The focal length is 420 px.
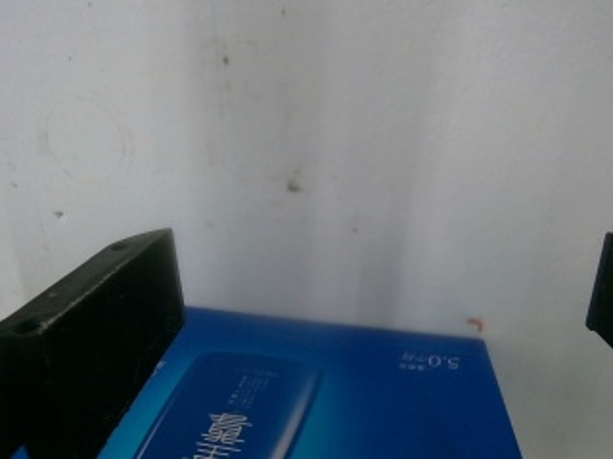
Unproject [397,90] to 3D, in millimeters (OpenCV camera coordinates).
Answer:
(47, -72, 211)

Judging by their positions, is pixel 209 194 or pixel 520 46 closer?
pixel 520 46

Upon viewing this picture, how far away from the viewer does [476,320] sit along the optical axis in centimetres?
24.2

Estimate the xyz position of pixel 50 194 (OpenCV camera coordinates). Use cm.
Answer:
(-15.9, -2.2, 27.4)

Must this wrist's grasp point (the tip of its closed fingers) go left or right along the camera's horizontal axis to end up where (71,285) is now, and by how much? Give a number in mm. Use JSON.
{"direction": "left", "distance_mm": 59}

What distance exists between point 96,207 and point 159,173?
0.168ft

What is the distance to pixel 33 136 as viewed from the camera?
0.863 ft

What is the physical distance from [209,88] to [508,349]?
9.11 inches

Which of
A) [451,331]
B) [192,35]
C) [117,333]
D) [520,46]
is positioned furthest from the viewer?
[451,331]

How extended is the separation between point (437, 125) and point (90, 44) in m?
0.193

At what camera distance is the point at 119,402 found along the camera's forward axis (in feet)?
0.252

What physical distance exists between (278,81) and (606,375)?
0.260m

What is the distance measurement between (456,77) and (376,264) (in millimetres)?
111

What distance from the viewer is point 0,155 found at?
0.272 meters

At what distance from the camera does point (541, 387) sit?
0.248 metres

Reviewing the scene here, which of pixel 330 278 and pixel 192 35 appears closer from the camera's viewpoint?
pixel 192 35

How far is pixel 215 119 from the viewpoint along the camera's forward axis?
0.236 m

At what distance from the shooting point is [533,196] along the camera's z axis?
0.213m

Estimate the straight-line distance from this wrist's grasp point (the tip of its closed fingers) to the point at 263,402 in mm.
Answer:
114

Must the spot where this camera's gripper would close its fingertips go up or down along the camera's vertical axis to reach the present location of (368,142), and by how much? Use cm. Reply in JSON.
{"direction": "up", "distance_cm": 5.4}

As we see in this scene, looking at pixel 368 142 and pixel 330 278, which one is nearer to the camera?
pixel 368 142

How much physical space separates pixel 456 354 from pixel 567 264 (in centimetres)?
8.0

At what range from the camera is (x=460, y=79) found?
20.3cm

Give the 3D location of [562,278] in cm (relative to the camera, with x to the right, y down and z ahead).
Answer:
(14.5, 2.8, 22.4)

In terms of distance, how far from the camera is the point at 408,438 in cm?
17.2

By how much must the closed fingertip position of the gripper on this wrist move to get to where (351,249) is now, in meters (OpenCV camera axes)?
(0.007, 0.004, 0.132)

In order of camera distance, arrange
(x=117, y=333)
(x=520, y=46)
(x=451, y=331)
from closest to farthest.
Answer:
(x=117, y=333), (x=520, y=46), (x=451, y=331)
